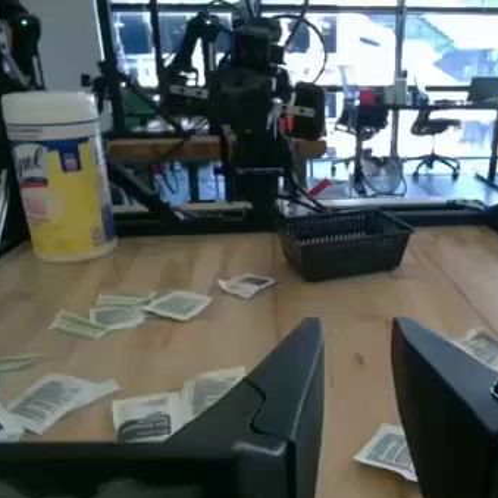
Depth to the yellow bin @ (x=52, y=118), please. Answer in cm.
56.5

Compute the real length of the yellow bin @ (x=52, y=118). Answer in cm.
21.2

